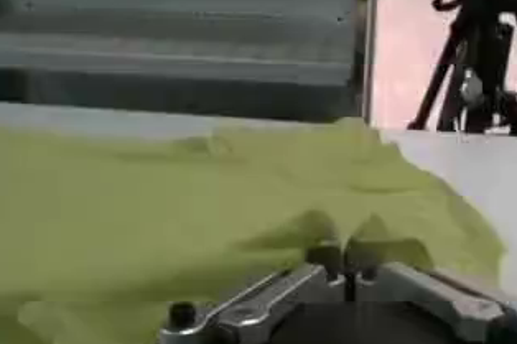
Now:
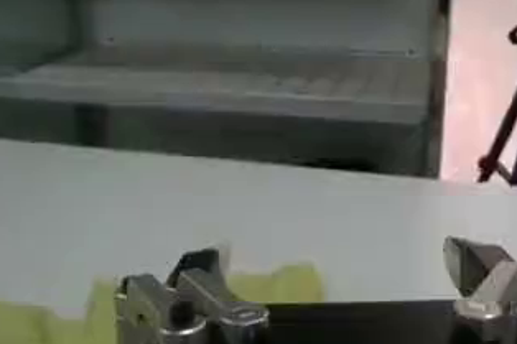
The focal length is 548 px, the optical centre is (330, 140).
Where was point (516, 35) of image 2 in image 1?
[440, 2]
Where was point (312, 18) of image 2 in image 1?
out of view
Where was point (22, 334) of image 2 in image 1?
out of view
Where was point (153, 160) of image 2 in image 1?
[71, 114]
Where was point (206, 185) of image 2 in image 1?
[125, 135]
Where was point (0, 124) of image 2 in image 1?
out of view
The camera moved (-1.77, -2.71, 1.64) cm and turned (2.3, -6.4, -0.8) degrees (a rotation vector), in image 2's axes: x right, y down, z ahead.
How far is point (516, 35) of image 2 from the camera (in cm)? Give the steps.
In image 1: (440, 2)
Lens distortion: small
Corrected for the turn = (440, 2) rotated by (-2.3, 6.4, 0.8) degrees = (506, 24)
Parallax in y = 24 - 35 = -11 px
Pixels from centre = 24 - 140 = -116 px
Depth = (focal length * move down - pixels from centre * move ahead) / parallax = (548 * (-2.71) - (-116) * 1.64) / (-11) = (-1485.08 - (-190.24)) / (-11) = -1294.84 / (-11) = 117.7 cm
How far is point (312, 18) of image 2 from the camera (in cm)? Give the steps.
In image 1: out of view, so can't triangulate
Depth by eye: about 130.3 cm
